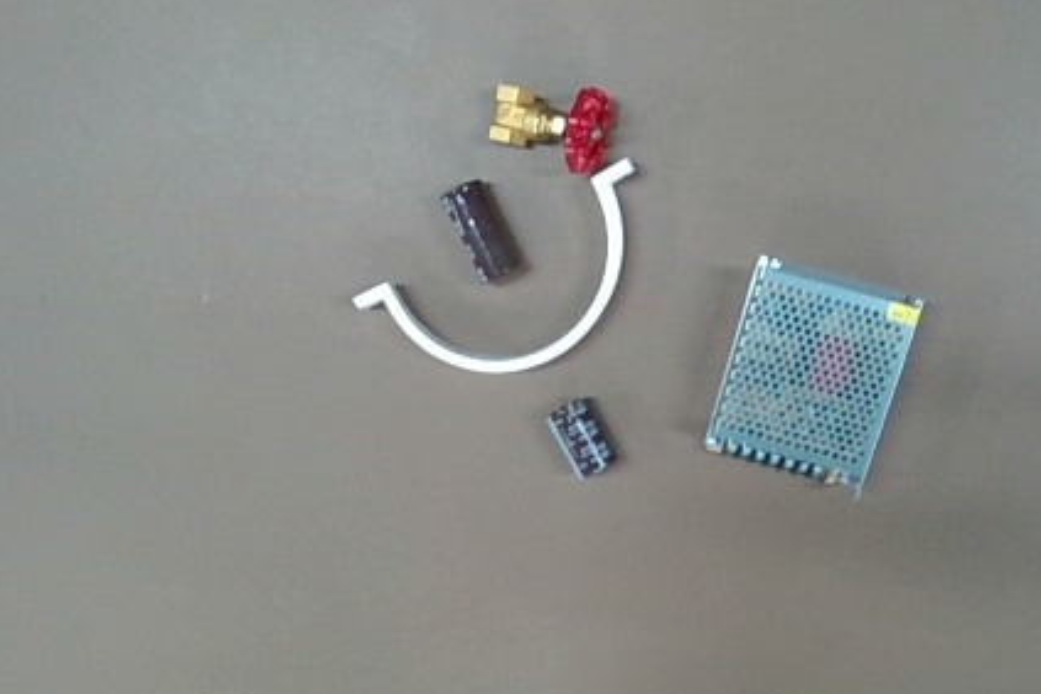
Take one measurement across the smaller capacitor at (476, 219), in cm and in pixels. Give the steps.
True size ≈ 6.4 cm
Opposite edges: (459, 185), (505, 278)
Apparent size = sqrt((505 - 459)^2 + (278 - 185)^2) = 104 px
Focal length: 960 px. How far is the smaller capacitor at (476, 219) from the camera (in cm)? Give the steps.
Depth = focal length * true size / apparent size = 960 * 6.4 / 104 = 59.1 cm
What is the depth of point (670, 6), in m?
0.587
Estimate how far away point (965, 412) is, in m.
0.617
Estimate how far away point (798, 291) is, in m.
0.576
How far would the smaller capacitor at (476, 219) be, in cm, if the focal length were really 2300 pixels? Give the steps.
Depth = focal length * true size / apparent size = 2300 * 6.4 / 104 = 141.5 cm
